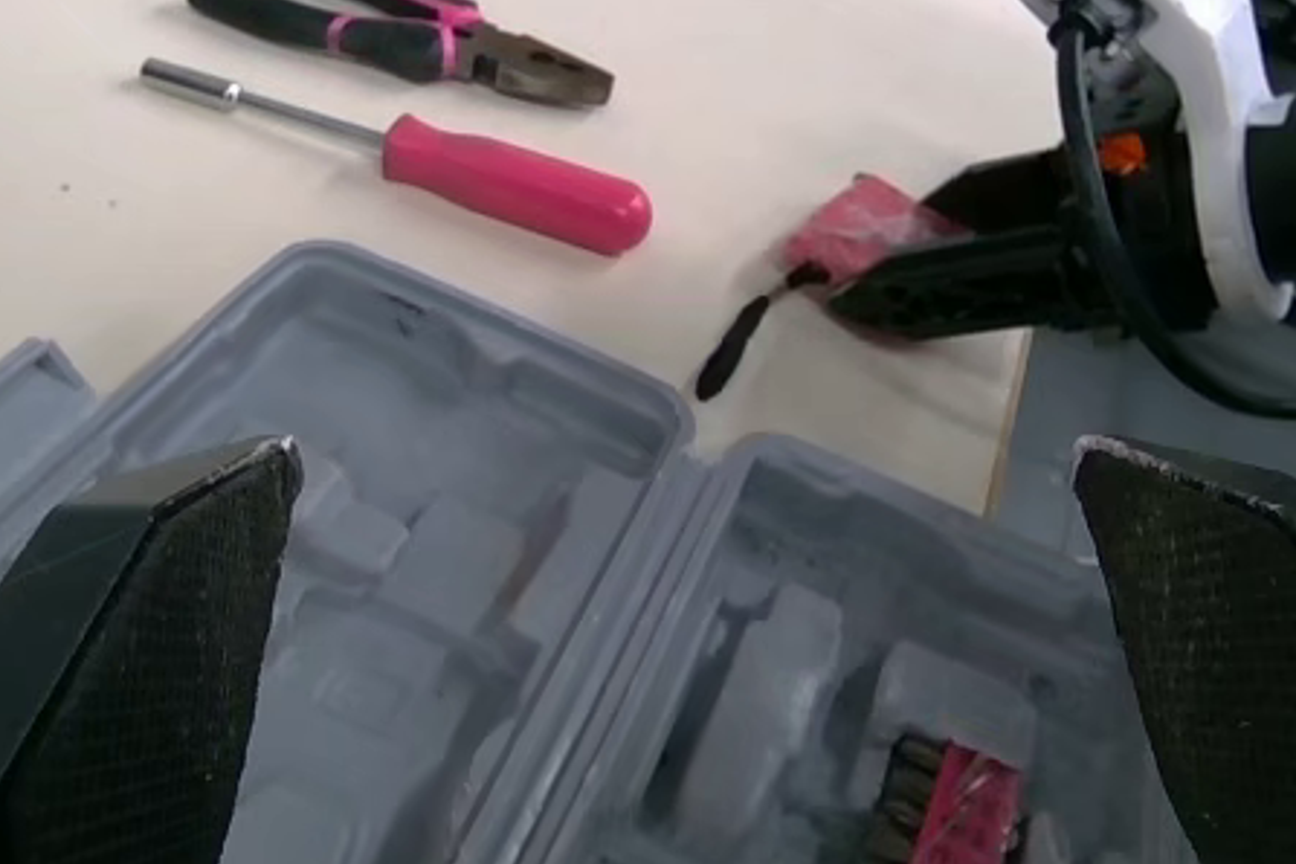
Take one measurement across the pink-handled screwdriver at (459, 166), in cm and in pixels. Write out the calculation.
Actual span ≈ 17.7 cm
Edges: (147, 62), (648, 229)
Span in pixels = √((648 − 147)² + (229 − 62)²) = 528 px
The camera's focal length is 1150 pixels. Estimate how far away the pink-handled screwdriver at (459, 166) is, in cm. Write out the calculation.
Distance = focal length × actual span / span in pixels = 1150 × 17.7 / 528 = 38.6 cm
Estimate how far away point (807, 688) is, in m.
0.248
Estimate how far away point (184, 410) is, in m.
0.270
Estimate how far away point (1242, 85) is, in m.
0.281
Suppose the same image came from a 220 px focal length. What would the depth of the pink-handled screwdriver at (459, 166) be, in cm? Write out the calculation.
Distance = focal length × actual span / span in pixels = 220 × 17.7 / 528 = 7.4 cm
